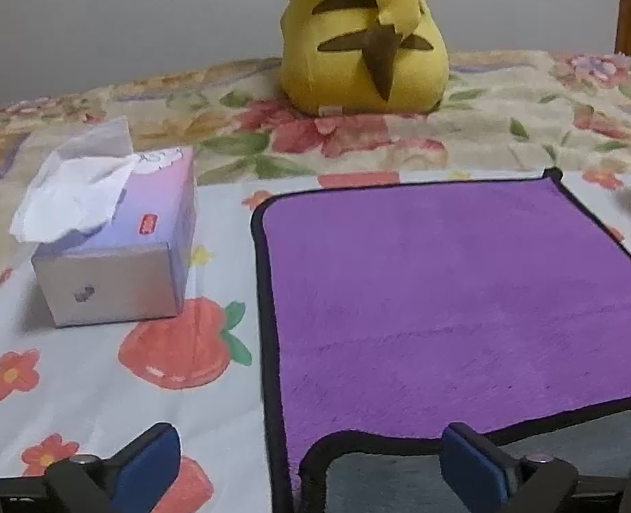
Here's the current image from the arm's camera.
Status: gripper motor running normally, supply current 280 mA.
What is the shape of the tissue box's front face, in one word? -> Rectangular
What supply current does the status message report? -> The status message reports a supply current of 280 mA.
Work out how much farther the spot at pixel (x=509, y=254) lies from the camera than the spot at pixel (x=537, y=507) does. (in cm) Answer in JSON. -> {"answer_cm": 28.2}
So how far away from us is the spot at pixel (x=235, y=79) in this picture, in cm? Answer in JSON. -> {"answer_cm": 81.6}
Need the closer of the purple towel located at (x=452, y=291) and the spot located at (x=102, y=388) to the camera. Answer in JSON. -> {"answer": "spot located at (x=102, y=388)"}
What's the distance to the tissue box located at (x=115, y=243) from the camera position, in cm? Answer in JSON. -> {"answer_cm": 28.1}
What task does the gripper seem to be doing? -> It seems to be getting ready to fold or handle the cloth with dark edging that is spread out in front of it.
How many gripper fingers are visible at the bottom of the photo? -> Two fingers
